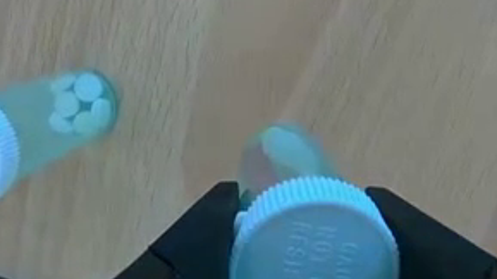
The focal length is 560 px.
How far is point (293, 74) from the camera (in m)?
0.161
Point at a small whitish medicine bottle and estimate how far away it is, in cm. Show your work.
Location: (313, 269)
Opposite edges: (236, 237), (396, 254)
Apparent span = sqrt((396 - 236)^2 + (254 - 237)^2) = 161 px
Physical span: about 2.4 cm
Depth = focal length * physical span / apparent span = 560 * 2.4 / 161 = 8.3 cm
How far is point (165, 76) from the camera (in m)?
0.169
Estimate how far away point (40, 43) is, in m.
0.174
